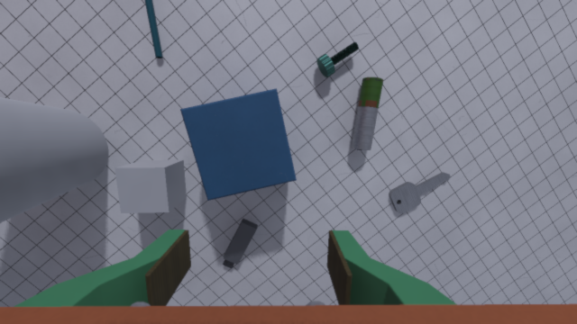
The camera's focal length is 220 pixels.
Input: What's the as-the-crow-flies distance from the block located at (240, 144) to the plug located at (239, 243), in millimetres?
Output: Approximately 91 millimetres.
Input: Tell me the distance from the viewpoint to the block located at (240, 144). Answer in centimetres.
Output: The block located at (240, 144) sits about 11.4 centimetres away.
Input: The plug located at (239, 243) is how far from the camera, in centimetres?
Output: Around 16.9 centimetres.
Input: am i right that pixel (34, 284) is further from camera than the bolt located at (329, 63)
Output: Yep.
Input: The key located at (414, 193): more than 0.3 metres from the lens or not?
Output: Nope.
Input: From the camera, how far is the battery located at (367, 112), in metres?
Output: 0.152 metres from the camera.
